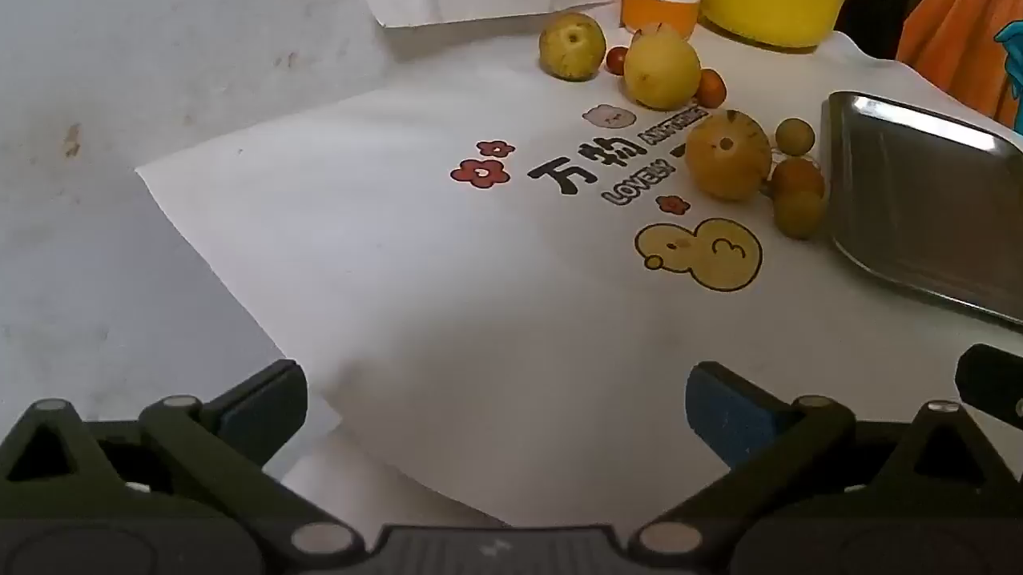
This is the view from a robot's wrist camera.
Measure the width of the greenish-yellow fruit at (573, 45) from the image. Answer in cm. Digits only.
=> 5.1
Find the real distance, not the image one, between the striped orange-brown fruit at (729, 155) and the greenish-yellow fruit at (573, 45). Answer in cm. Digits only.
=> 16.9
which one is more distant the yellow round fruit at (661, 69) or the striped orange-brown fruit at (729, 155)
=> yellow round fruit
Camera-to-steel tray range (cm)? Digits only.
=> 32.9
